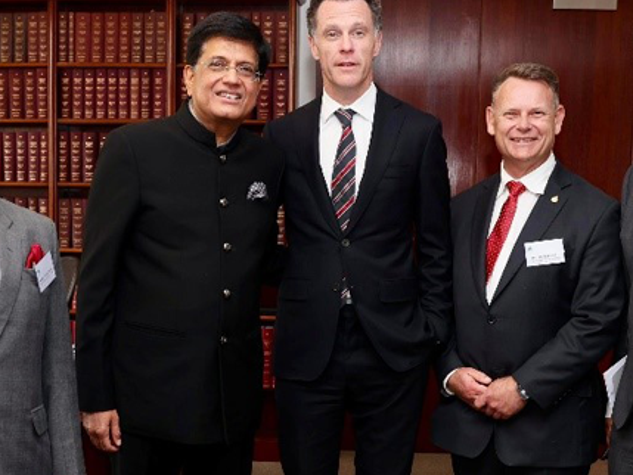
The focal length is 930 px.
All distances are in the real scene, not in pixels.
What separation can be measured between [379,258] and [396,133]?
0.34 m

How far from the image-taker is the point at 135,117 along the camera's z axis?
495 cm

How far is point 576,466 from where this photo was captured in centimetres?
242

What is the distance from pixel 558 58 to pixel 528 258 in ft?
9.95

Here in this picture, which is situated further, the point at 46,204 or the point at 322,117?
the point at 46,204

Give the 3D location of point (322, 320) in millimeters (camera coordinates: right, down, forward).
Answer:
(14, 218, 2419)

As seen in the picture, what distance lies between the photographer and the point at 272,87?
4914 millimetres

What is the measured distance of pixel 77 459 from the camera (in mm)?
1994

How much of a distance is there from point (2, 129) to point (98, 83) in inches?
24.2

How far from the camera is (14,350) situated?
1865 mm

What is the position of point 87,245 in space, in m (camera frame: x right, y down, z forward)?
(-0.57, 0.02, 2.27)

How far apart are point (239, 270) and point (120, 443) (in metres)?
0.52

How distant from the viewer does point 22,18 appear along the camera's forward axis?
16.3 ft

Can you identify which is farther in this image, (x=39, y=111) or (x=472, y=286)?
(x=39, y=111)

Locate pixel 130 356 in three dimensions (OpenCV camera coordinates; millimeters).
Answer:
(-458, 292, 2259)

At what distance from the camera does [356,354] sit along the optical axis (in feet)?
8.03

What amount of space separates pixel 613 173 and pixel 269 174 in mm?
3335

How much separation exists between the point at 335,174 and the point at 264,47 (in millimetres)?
385

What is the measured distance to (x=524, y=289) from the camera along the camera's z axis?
7.97 ft

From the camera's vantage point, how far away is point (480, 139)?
521 cm

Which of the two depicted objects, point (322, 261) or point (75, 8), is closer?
point (322, 261)
